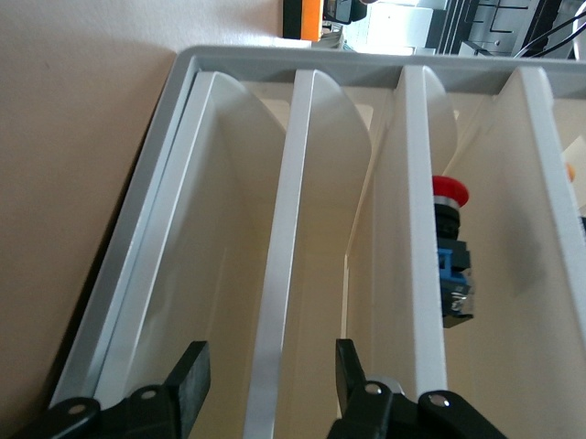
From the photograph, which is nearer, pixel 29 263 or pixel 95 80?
pixel 29 263

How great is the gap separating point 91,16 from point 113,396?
0.160m

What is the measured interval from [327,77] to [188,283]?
6.09 inches

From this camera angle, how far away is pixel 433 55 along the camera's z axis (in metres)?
0.221

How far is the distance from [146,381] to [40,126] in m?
0.121

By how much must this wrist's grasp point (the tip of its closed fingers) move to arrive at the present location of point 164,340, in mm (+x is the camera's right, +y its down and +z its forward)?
(-59, 0, 22)

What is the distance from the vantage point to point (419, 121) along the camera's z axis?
0.636 ft

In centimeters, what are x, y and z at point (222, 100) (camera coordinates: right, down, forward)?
(-4.9, -8.2, 23.5)

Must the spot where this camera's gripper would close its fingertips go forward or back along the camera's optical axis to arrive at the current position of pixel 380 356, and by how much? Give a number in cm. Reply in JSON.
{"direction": "forward", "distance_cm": 2.6}

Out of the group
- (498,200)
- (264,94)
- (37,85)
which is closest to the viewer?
(37,85)

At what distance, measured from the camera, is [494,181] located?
21.9 cm

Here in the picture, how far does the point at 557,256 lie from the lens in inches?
6.30

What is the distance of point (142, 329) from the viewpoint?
0.532ft

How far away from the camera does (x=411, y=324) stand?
0.148 metres

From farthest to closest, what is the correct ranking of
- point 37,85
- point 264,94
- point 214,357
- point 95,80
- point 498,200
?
point 214,357 > point 264,94 > point 498,200 > point 95,80 > point 37,85

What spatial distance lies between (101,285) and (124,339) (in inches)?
1.08

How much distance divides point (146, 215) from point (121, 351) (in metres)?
0.065

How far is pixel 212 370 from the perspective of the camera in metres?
0.273

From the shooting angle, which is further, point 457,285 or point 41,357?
point 457,285

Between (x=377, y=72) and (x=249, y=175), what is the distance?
0.131 m

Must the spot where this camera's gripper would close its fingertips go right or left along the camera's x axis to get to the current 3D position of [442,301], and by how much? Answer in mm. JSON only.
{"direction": "right", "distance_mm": 80}

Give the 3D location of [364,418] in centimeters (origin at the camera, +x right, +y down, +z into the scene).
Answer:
(1.9, 5.2, 9.5)

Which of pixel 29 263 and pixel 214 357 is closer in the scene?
pixel 29 263

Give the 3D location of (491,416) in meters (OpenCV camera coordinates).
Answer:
(0.109, 0.107, 0.195)

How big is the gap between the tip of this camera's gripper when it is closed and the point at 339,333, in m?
0.274

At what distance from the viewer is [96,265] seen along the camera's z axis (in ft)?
0.555

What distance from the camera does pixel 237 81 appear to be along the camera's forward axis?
0.765ft
